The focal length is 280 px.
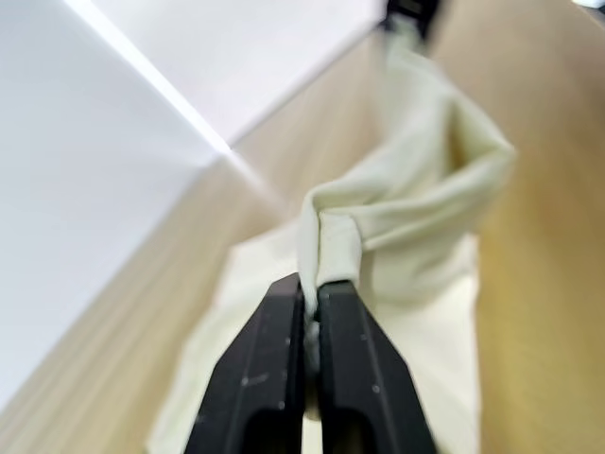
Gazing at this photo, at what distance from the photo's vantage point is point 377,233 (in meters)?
0.109

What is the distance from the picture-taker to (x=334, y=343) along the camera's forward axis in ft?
0.203

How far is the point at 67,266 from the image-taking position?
0.615 metres

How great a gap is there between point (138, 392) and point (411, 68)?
1.317 feet

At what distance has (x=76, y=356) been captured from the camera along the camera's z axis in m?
0.497

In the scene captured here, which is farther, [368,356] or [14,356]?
[14,356]

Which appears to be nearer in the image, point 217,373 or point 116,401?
point 217,373

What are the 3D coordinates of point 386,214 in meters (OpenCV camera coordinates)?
(0.030, -0.012, 0.110)

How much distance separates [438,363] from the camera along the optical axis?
15.0 cm

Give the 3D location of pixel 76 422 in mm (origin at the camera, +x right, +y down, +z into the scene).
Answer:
(-298, 229, 365)

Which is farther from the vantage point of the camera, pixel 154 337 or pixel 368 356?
pixel 154 337

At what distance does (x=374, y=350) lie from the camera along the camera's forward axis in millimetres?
61

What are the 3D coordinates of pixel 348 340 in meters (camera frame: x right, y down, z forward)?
(0.009, 0.021, 0.063)

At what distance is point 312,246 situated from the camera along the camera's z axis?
0.092 meters

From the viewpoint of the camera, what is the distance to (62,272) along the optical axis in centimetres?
60.7

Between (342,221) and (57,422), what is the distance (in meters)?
0.530

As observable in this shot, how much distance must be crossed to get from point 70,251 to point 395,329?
732 mm

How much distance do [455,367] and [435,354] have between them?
0.035ft

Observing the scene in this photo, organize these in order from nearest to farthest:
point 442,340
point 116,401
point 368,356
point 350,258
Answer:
point 368,356, point 350,258, point 442,340, point 116,401

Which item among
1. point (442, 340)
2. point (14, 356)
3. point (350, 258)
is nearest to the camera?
point (350, 258)

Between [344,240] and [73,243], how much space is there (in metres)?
0.752

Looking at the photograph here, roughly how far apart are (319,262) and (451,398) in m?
0.112

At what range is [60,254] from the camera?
2.001ft
